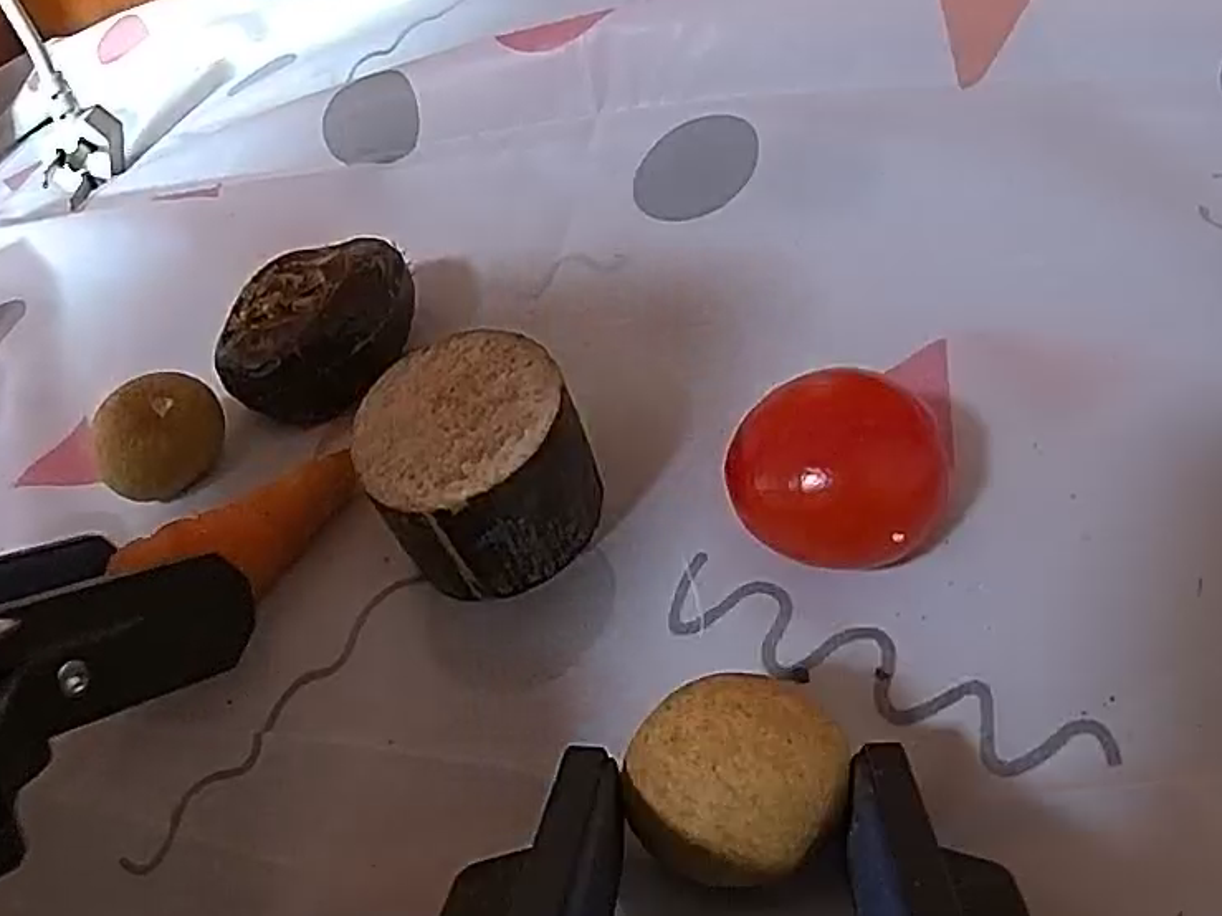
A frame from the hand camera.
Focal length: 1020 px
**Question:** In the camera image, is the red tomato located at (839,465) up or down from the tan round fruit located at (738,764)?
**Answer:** Up.

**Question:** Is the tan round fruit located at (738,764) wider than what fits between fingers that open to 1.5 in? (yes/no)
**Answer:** No.

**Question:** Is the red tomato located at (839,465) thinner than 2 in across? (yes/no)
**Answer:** Yes.

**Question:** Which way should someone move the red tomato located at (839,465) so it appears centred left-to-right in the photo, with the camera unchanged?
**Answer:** Left.

